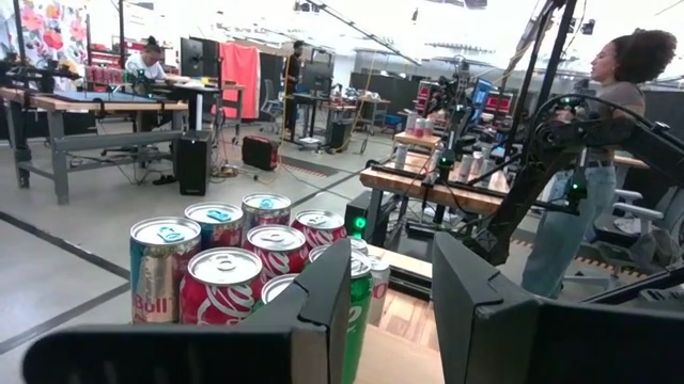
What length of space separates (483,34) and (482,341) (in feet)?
18.81

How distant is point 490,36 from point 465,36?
1.105 feet

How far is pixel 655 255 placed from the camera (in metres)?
2.15

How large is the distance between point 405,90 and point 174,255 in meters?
5.74

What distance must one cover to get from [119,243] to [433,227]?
233.2 cm

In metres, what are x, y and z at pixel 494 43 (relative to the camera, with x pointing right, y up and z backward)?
(2.153, 2.178, -4.928)

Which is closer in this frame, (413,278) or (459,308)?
(459,308)

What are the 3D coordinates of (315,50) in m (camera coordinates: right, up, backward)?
(-0.448, 2.286, -5.467)

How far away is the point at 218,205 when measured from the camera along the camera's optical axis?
346mm

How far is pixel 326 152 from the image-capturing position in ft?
19.77

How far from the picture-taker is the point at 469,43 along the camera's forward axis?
16.431ft

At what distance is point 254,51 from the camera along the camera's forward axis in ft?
18.18

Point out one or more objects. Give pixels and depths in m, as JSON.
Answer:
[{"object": "person", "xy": [589, 205], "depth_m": 1.631}]

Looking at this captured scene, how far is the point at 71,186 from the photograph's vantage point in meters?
3.21

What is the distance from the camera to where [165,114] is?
3.77 meters

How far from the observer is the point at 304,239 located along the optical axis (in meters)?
0.33

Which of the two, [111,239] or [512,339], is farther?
[111,239]

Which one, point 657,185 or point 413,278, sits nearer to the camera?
point 413,278
